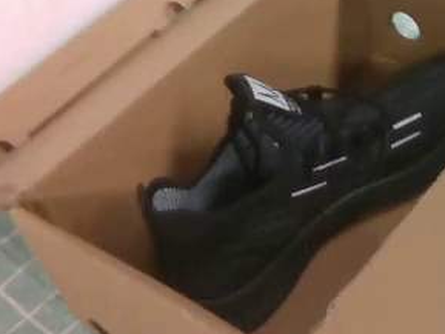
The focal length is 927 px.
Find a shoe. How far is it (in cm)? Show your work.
Location: (319, 162)
Edges: (239, 75), (359, 218)
Size in the image = sqrt((359 - 239)^2 + (218 - 75)^2) = 187 px
True size: about 12.5 cm
Depth = focal length * true size / size in the image = 927 * 12.5 / 187 = 62.0 cm
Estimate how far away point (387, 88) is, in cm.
63.3
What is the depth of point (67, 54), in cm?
77.2
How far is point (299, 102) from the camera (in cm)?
59.0
